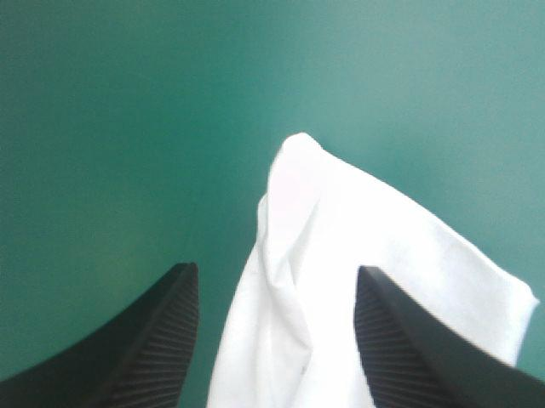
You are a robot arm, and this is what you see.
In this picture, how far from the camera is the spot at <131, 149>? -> It's about 20.9cm away.
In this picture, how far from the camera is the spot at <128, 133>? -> It's about 20.9cm away.
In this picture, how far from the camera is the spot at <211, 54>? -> It's about 19.4cm away.
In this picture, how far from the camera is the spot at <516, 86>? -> It's about 15.9cm away.
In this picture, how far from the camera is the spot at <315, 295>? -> It's about 18.6cm away.
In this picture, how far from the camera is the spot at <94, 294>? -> It's about 21.9cm away.
